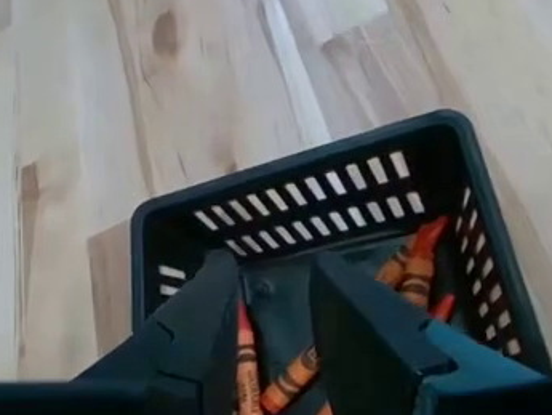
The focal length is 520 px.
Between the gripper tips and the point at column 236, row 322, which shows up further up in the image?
The gripper tips are further up in the image.
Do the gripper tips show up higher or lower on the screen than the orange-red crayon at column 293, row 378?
The gripper tips are higher in the shot.
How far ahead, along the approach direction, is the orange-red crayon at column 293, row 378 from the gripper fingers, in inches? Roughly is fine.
Still 2 inches.
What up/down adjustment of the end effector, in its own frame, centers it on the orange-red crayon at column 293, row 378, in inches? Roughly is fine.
Move the gripper 3 inches down.
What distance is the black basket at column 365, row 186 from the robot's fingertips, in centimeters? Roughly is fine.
Around 7 centimeters, I'd say.
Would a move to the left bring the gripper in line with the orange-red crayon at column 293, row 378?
no
